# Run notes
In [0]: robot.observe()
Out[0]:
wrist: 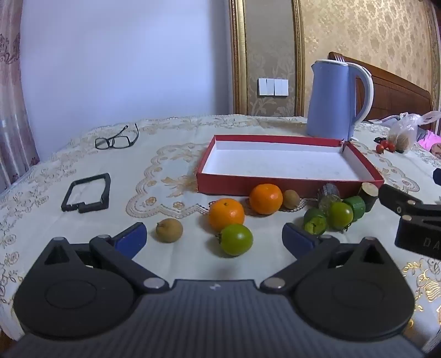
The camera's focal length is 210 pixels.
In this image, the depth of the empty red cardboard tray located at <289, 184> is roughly 273 mm.
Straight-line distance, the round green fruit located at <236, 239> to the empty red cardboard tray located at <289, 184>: 125 mm.
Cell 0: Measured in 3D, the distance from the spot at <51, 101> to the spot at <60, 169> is 778 mm.
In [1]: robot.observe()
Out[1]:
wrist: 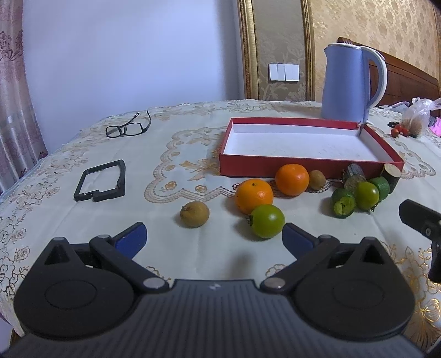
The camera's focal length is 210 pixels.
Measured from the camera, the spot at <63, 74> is 790 mm away.
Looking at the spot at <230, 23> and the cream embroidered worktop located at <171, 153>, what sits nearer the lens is the cream embroidered worktop located at <171, 153>.
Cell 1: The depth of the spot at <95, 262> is 82 mm.
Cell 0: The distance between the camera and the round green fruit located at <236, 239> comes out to 194 mm.
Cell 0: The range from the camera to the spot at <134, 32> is 791 mm.
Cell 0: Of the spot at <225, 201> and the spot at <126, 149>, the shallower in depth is the spot at <225, 201>.
